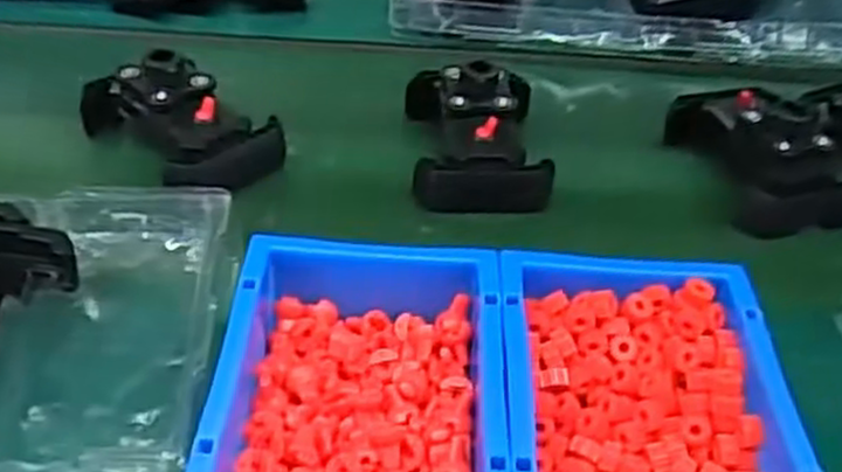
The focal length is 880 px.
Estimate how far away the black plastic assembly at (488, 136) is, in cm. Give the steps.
Edges: (479, 59), (479, 212)
True size ≈ 10.6 cm
Size in pixels = 212 - 59 = 153 px
Distance = focal length · true size / size in pixels = 880 · 10.6 / 153 = 61.0 cm
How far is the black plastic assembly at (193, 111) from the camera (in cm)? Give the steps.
Edges: (103, 77), (263, 177)
True size ≈ 12.9 cm
Size in pixels = √((263 - 103)² + (177 - 77)²) = 189 px
Distance = focal length · true size / size in pixels = 880 · 12.9 / 189 = 60.1 cm
